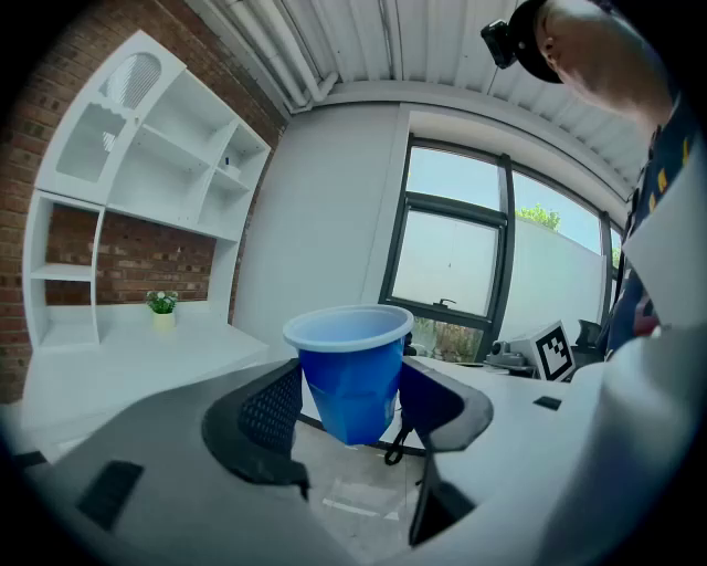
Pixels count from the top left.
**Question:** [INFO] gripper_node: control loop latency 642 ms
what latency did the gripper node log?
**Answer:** It logged a control loop latency of 642 ms.

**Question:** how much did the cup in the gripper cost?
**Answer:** can't tell from the photo

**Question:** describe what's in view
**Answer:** A gripper holds a blue cup in a room with a white desk and shelves, a brick wall, large windows and a person at the right edge.

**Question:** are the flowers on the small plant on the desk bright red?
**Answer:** no, they're white

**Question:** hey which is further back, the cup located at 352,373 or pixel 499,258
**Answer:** Pixel 499,258

